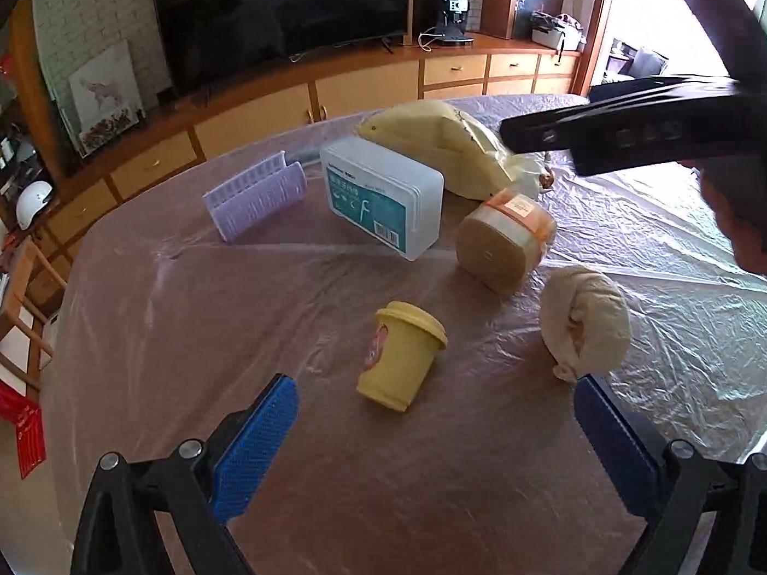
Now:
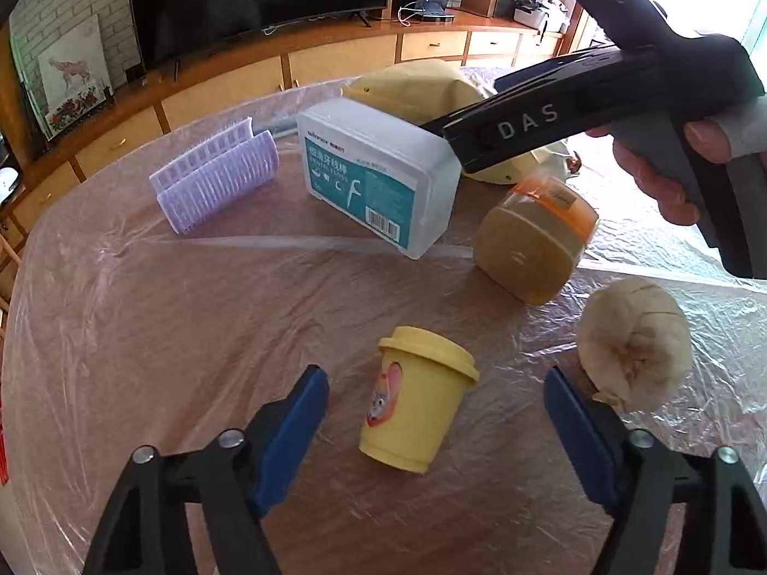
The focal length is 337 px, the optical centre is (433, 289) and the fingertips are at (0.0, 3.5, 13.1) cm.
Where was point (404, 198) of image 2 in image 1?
[399, 212]
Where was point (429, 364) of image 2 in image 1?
[410, 327]
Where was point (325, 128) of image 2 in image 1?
[340, 161]
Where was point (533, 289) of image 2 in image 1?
[501, 281]
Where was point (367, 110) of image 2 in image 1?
[372, 145]
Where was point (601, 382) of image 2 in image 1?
[558, 355]
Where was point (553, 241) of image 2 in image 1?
[513, 242]
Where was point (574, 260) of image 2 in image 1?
[532, 257]
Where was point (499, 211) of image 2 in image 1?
[471, 219]
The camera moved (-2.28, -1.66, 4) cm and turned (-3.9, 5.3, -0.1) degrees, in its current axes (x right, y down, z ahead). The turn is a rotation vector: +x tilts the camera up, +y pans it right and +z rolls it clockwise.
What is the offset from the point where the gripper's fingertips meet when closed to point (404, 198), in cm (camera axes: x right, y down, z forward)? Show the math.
In image 1: (399, 212)
Lens distortion: small
Corrected for the turn = (399, 212) rotated by (3.9, -5.3, 0.1) degrees = (366, 186)
Parallax in x = 366 - 404 = -38 px
Pixels from centre = 366 - 433 = -67 px
Depth = (focal length * move right - pixels from centre * move ahead) / parallax = (337 * (-2.28) - (-67) * 4) / (-38) = (-768.36 - (-268)) / (-38) = -500.36 / (-38) = 13.2 cm
Right of the camera = (x - centre x) * depth / focal length = (404 - 433) * 13.2 / 337 = -1.1 cm
Down from the camera = (y - centre y) * depth / focal length = (198 - 289) * 13.2 / 337 = -3.6 cm
Offset = (right, down, depth) - fingertips = (-1.1, -3.6, 13.2) - (0.0, 3.5, 13.1) = (-1.1, -7.1, 0.1) cm
Between the fingers? no
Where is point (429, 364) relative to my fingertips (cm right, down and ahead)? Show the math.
In image 1: (410, 327)
Lens distortion: small
Corrected for the turn = (410, 327) rotated by (3.9, -5.3, 0.1) degrees = (379, 304)
Parallax in y = 304 - 364 = -60 px
Pixels from centre = 304 - 289 = 15 px
Depth = (focal length * move down - pixels from centre * move ahead) / parallax = (337 * (-1.66) - 15 * 4) / (-60) = (-559.42 - 60) / (-60) = -619.42 / (-60) = 10.3 cm
Right of the camera = (x - centre x) * depth / focal length = (429 - 433) * 10.3 / 337 = -0.1 cm
Down from the camera = (y - centre y) * depth / focal length = (364 - 289) * 10.3 / 337 = 2.3 cm
Offset = (right, down, depth) - fingertips = (-0.1, 2.3, 10.3) - (0.0, 3.5, 13.1) = (-0.1, -1.2, -2.8) cm
Between the fingers? no
